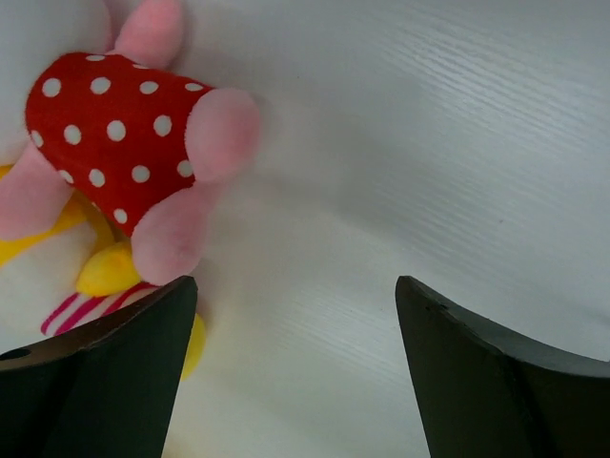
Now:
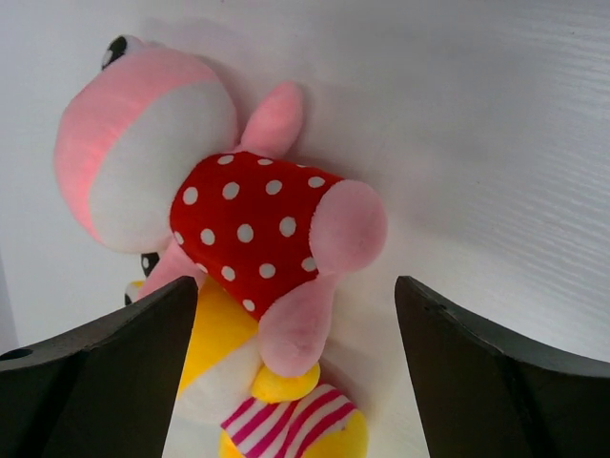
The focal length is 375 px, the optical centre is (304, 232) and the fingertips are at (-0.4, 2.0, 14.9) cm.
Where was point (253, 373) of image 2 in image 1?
[78, 265]
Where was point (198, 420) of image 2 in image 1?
[9, 319]
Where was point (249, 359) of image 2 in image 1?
[73, 248]
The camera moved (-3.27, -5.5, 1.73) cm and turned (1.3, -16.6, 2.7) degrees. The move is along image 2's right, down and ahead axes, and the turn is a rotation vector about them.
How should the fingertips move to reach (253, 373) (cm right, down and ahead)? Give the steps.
In image 1: (78, 265)
Lens distortion: small
Corrected for the turn = (78, 265) rotated by (-1.3, 16.6, -2.7) degrees = (209, 276)
Shift in y = 276 − 373 = -97 px
Pixels from centre = 276 − 232 = 44 px
Depth = (focal length × move down − pixels from centre × move ahead) / shift = (375 × (-5.5) − 44 × 1.73) / (-97) = (-2062.5 − 76.12) / (-97) = -2138.62 / (-97) = 22.0 cm
Right of the camera = (x − centre x) × depth / focal length = (253 − 304) × 22.0 / 375 = -3.0 cm
Down from the camera = (y − centre y) × depth / focal length = (373 − 232) × 22.0 / 375 = 8.3 cm
Offset = (right, down, depth) − fingertips = (-3.0, 8.3, 22.0) − (-0.4, 2.0, 14.9) = (-2.6, 6.3, 7.1) cm
Would closing now pinch that exact spot? no
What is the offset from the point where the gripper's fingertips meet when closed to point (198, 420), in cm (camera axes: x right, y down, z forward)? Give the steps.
In image 1: (9, 319)
Lens distortion: small
Corrected for the turn = (9, 319) rotated by (-1.3, 16.6, -2.7) degrees = (158, 323)
Shift in y = 323 − 420 = -97 px
Pixels from centre = 323 − 232 = 91 px
Depth = (focal length × move down − pixels from centre × move ahead) / shift = (375 × (-5.5) − 91 × 1.73) / (-97) = (-2062.5 − 157.43) / (-97) = -2219.93 / (-97) = 22.9 cm
Right of the camera ≈ -6.6 cm
Down from the camera ≈ 11.6 cm
Offset = (right, down, depth) − fingertips = (-6.6, 11.6, 22.9) − (-0.4, 2.0, 14.9) = (-6.2, 9.6, 8.0) cm
Would closing now pinch that exact spot? no
